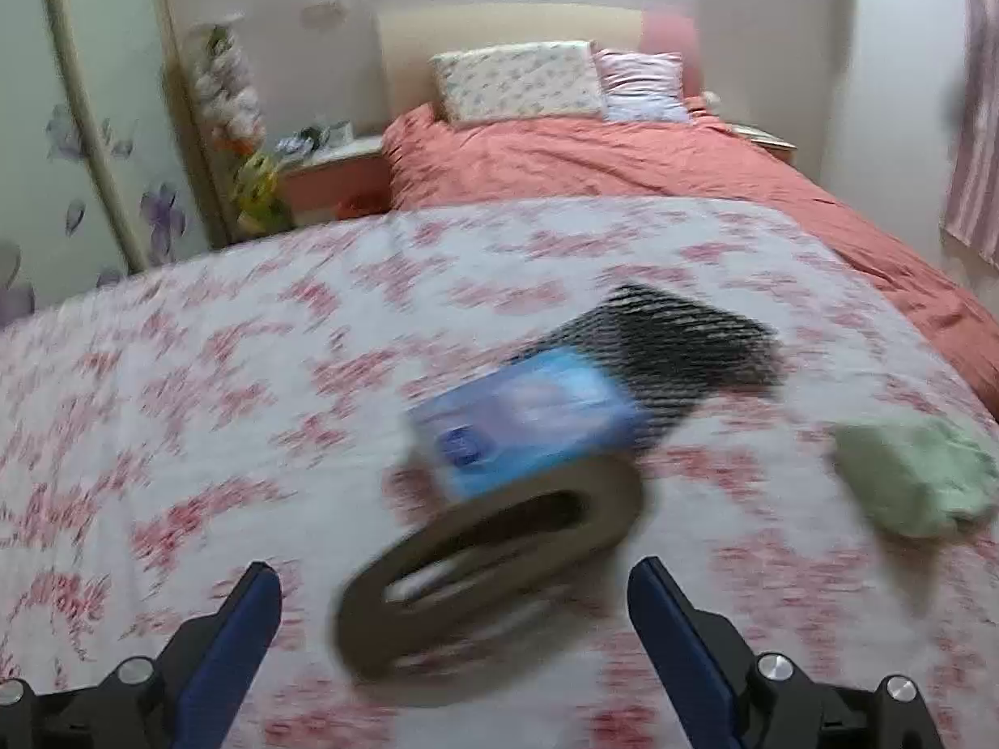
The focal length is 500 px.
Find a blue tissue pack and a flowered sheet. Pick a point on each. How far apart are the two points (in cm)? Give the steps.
Blue tissue pack: pixel (551, 407), depth ≈ 16.9 cm
Flowered sheet: pixel (70, 491), depth ≈ 19.3 cm
Difference across the image ≈ 22.8 cm
Depth difference = 19.3 - 16.9 = 2.4 cm
Distance = √(difference across the image² + depth difference²) = √(22.8² + 2.4²) = 22.9 cm
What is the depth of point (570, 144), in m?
1.424
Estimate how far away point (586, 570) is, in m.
0.151
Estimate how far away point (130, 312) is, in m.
0.319
